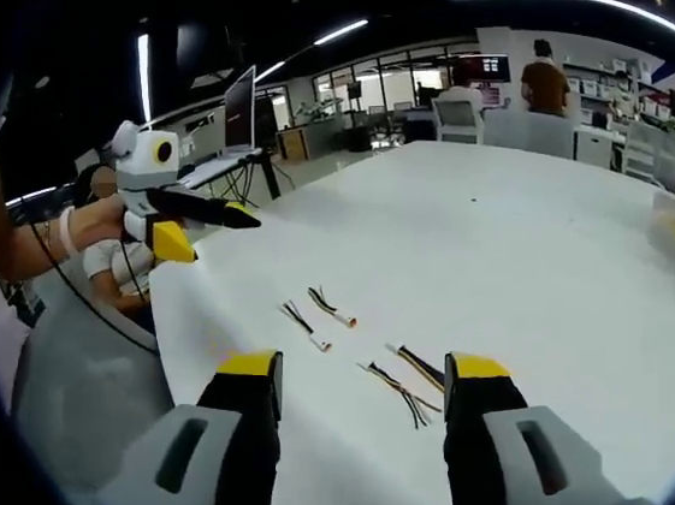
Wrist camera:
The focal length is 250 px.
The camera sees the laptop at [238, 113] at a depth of 64.5cm.
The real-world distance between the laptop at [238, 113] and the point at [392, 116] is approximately 492.6cm.
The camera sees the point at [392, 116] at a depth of 467.9cm.
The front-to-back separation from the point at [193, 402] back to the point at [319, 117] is 475.7cm.
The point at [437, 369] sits 19.8cm from the camera.
